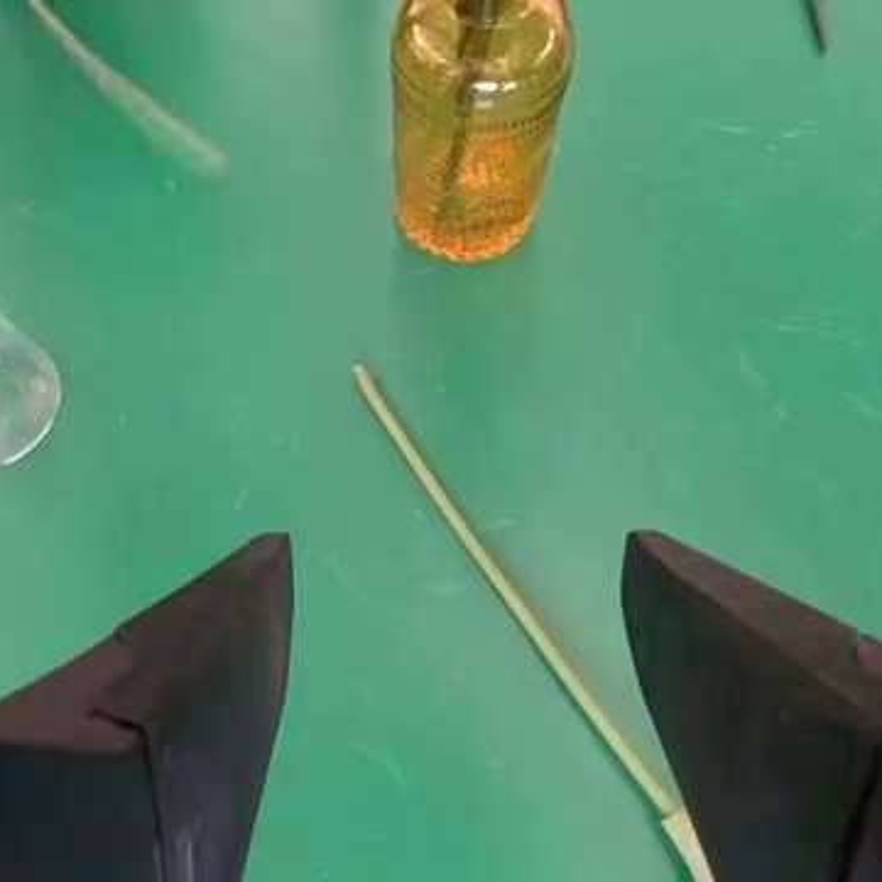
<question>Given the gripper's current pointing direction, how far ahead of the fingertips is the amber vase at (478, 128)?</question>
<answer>roughly 20.1 cm</answer>
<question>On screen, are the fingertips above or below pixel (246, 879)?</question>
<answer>above</answer>
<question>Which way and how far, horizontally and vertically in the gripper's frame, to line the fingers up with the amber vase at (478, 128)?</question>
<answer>right 2.2 cm, then up 5.8 cm</answer>
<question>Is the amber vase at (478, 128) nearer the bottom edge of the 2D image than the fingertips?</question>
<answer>no</answer>
